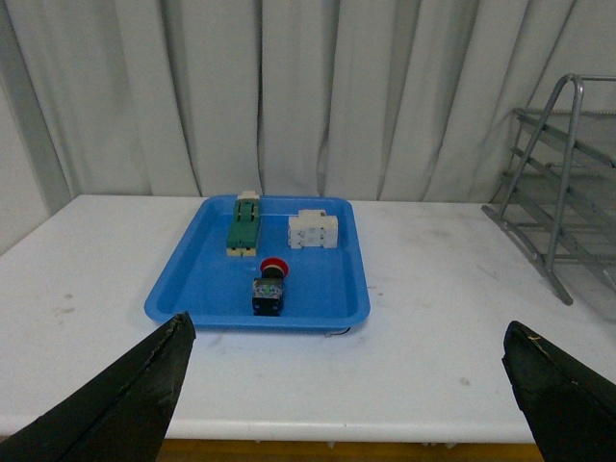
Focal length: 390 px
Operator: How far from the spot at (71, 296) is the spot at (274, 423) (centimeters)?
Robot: 33.3 centimetres
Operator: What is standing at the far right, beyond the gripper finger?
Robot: A grey metal rack
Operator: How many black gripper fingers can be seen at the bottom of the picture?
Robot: Two
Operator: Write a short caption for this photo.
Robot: Small objects in a blue tray on a white table
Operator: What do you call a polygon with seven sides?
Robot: A heptagon
